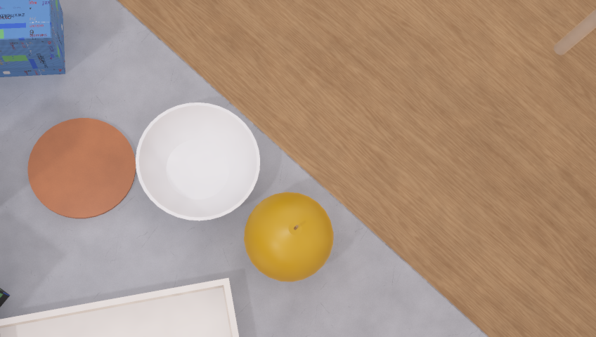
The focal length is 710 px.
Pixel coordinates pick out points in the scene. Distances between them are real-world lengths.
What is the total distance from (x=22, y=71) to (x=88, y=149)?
99 millimetres

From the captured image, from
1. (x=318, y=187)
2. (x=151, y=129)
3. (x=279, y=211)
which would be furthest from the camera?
(x=318, y=187)

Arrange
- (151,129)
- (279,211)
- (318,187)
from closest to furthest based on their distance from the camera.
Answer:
(279,211)
(151,129)
(318,187)

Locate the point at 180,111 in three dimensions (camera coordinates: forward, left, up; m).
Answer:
(0.682, 0.112, 0.055)

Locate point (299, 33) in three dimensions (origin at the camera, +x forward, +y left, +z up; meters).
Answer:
(1.438, -0.002, 0.274)

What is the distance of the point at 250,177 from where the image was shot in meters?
0.678

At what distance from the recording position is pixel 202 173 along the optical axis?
0.695 metres

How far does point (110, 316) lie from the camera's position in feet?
2.119

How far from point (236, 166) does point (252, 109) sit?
2.262 ft

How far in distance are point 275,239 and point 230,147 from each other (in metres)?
0.126

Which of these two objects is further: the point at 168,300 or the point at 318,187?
the point at 318,187

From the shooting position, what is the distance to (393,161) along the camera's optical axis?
139.4 cm

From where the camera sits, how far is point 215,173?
69.7cm

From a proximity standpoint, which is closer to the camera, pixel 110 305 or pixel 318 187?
pixel 110 305

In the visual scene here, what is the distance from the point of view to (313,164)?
1366mm

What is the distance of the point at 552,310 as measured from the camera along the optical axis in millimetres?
1361

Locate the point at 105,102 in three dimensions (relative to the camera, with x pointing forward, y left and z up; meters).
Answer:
(0.704, 0.190, 0.066)

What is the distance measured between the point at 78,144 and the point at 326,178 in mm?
730

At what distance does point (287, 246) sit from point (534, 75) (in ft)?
3.446

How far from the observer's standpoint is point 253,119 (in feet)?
4.502

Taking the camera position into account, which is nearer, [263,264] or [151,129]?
[263,264]

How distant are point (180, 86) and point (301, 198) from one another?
7.18 inches

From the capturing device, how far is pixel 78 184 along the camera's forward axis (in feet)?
2.208
